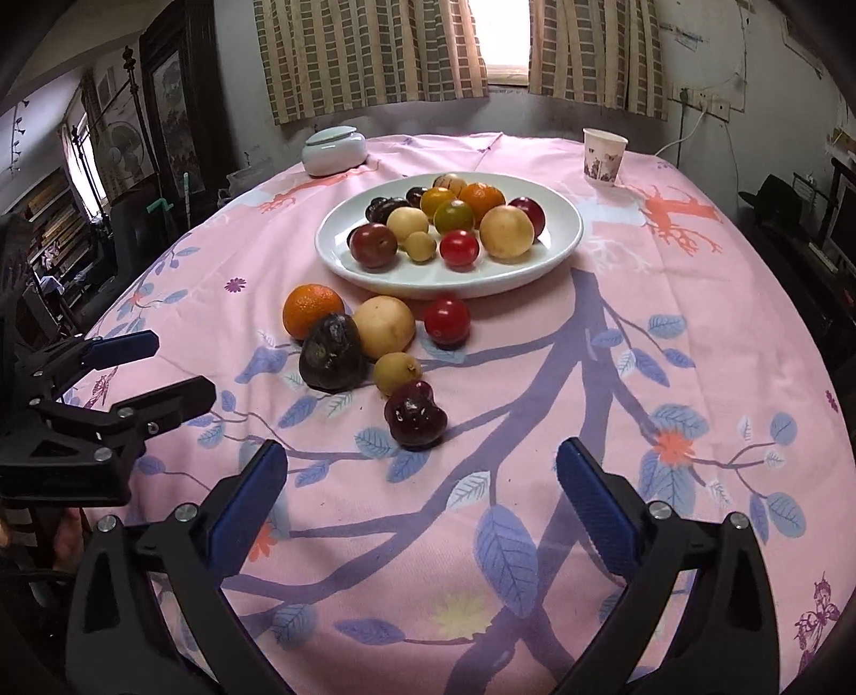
If I add a logo on one half, which half makes it overlap the paper cup, right or left?
Right

With y growing downward, would a filter keeping objects whose y is smaller than the y of the dark red fruit near [417, 421] keep the paper cup?
Yes

If this image were split down the middle into two tiles, which tile would hold the paper cup, right or left?
Right

